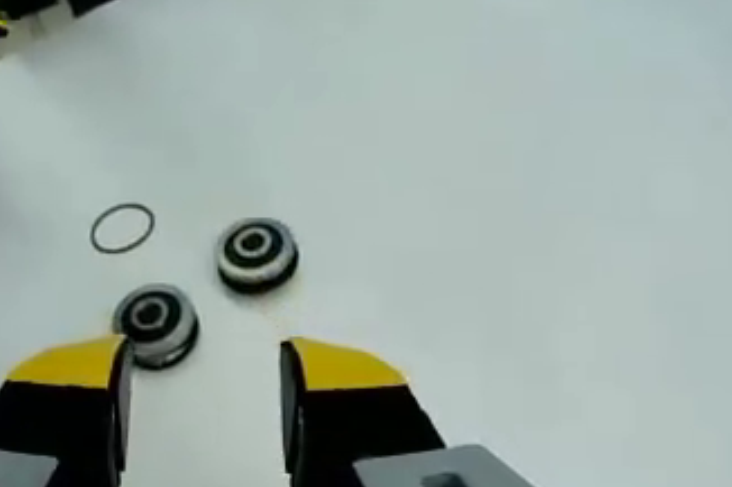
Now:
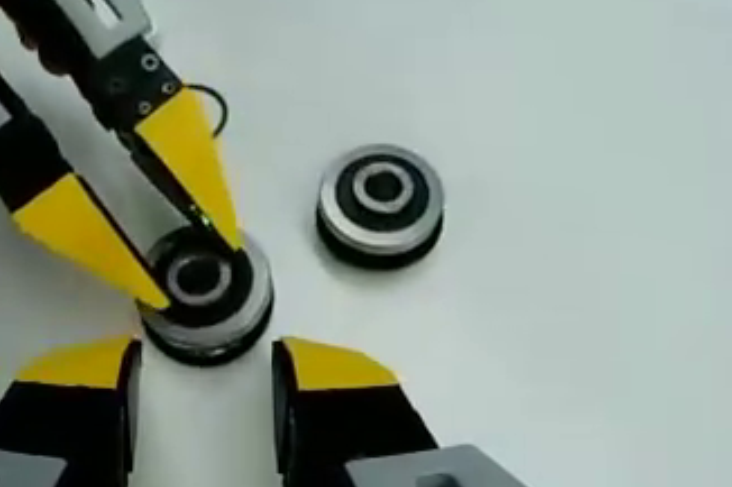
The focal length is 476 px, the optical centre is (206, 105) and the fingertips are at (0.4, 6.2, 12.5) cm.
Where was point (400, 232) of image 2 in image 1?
[267, 266]
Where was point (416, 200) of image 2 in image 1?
[274, 246]
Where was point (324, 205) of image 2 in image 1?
[219, 259]
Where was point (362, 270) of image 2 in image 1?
[248, 294]
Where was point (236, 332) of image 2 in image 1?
[174, 344]
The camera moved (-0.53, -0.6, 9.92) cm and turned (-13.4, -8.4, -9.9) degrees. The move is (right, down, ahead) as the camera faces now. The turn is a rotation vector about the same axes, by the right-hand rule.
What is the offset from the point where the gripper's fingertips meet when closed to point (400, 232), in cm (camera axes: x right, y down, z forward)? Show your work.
In image 1: (267, 266)
Lens distortion: too large to triangulate
Estimated depth: about 13.2 cm
Right of the camera: about 5.9 cm
Down from the camera: about 3.8 cm
From the fingertips = (right, down, depth) - fingertips = (5.9, 3.8, 13.2) - (0.4, 6.2, 12.5) = (5.5, -2.4, 0.7) cm
Between the fingers? no
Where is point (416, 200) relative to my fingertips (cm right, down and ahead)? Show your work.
In image 1: (274, 246)
Lens distortion: too large to triangulate
Estimated depth: about 13.9 cm
Right of the camera: about 6.7 cm
Down from the camera: about 3.0 cm
From the fingertips = (right, down, depth) - fingertips = (6.7, 3.0, 13.9) - (0.4, 6.2, 12.5) = (6.3, -3.2, 1.4) cm
Between the fingers? no
